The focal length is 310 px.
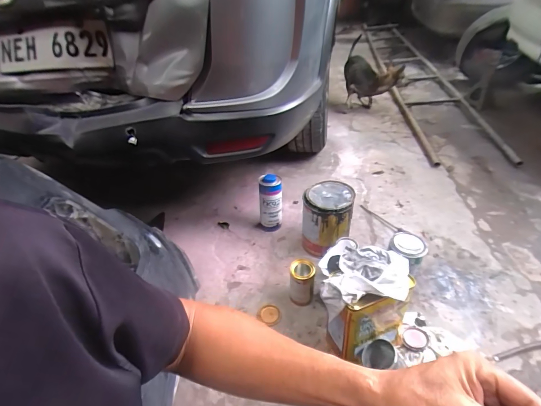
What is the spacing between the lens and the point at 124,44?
36.06 inches

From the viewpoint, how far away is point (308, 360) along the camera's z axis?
0.32 metres

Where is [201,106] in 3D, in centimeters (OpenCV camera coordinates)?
(-18.6, -25.9, 82.9)

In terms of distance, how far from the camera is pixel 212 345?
0.34 metres

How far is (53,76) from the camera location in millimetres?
970

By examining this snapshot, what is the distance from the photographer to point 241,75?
1.03 meters

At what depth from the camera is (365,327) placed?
0.68m

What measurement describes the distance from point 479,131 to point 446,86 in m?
0.65

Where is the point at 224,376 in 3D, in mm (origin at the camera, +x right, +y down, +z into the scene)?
(-50, 189, 337)

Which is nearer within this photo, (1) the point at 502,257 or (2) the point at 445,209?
(1) the point at 502,257

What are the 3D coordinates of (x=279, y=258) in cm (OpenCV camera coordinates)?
(3.0, 19.0, 105.1)

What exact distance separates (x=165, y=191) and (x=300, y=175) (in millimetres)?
641

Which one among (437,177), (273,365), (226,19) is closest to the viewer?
(273,365)

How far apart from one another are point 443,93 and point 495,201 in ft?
3.87

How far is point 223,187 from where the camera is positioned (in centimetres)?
139.7

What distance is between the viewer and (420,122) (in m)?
1.79

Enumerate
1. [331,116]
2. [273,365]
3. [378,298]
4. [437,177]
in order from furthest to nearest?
[331,116]
[437,177]
[378,298]
[273,365]

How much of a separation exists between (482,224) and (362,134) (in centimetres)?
77.3

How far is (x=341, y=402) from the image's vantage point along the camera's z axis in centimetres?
29.3

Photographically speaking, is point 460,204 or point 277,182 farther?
point 460,204

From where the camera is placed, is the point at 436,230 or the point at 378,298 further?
the point at 436,230

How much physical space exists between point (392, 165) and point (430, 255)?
1.844 feet

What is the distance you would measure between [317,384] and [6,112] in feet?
3.54
